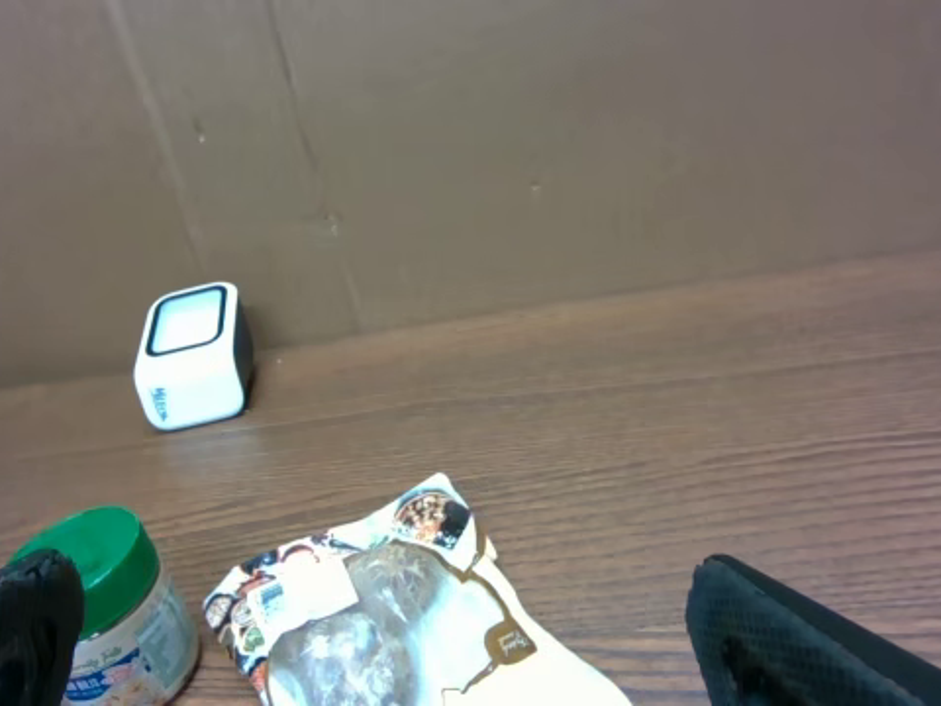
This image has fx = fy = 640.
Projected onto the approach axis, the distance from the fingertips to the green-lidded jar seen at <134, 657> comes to 5.0 inches.
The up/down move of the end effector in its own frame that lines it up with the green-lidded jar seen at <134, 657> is 6.8 inches down.
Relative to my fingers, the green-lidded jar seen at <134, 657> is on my left.
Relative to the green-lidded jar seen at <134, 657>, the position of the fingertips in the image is higher.
